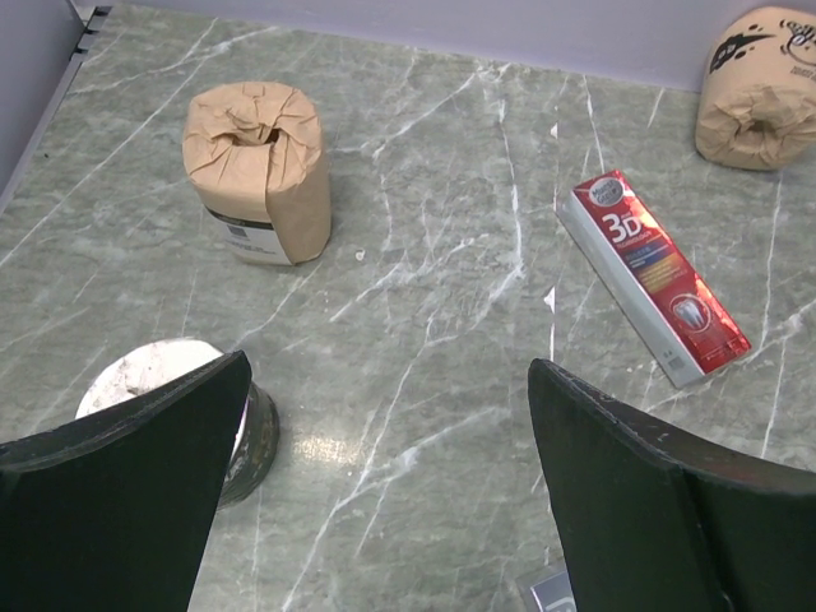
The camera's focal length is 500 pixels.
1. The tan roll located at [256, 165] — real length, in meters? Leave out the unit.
0.138
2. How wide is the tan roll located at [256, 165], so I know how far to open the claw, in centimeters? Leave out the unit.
9.6
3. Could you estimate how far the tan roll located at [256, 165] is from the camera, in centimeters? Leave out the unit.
34.3
